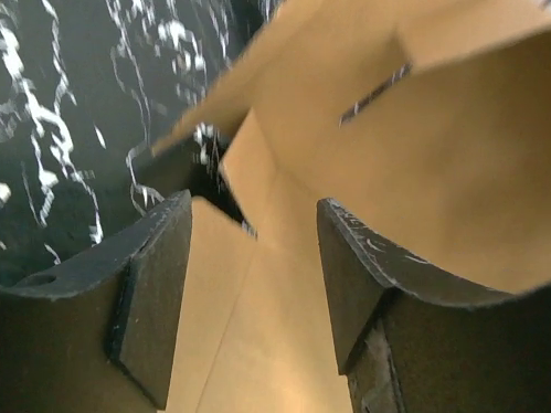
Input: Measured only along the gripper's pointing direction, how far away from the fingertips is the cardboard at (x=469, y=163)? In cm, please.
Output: 9.2 cm
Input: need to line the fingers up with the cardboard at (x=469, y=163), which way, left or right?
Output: Right
